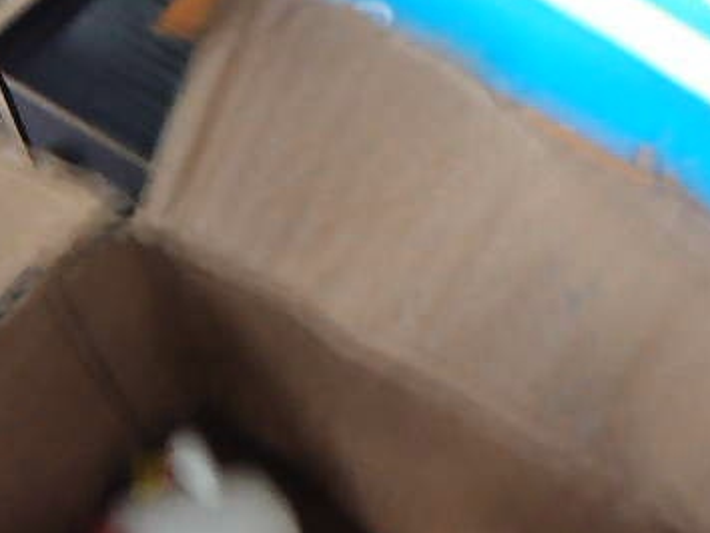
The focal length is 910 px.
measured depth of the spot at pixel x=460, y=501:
0.195 m.
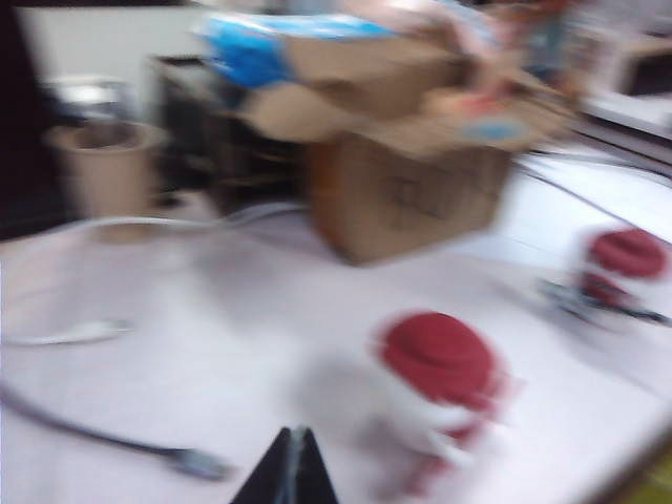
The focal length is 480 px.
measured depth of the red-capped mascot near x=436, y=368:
0.233 m.
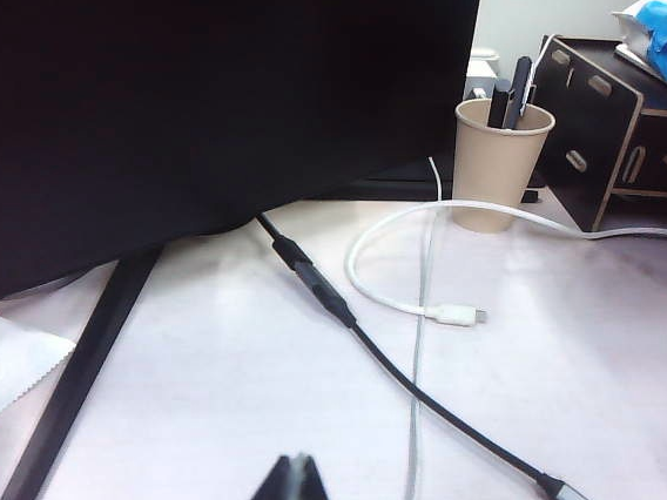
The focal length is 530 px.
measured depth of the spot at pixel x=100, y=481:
0.248 m.
